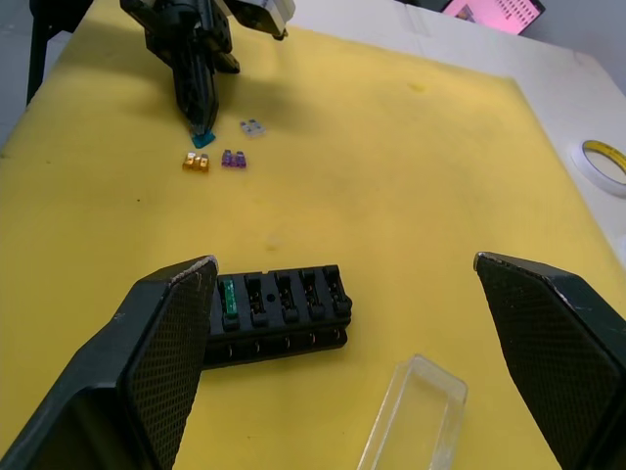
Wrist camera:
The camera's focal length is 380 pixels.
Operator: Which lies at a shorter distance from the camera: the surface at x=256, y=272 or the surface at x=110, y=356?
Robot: the surface at x=110, y=356
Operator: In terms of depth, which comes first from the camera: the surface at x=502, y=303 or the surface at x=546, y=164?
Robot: the surface at x=502, y=303
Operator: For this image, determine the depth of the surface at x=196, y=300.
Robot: 8.6 centimeters
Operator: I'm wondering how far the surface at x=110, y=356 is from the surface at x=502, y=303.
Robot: 8.4 centimeters
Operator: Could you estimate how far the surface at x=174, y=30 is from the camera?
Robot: 29.4 centimeters
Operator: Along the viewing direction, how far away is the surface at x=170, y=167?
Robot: 27.9 centimeters
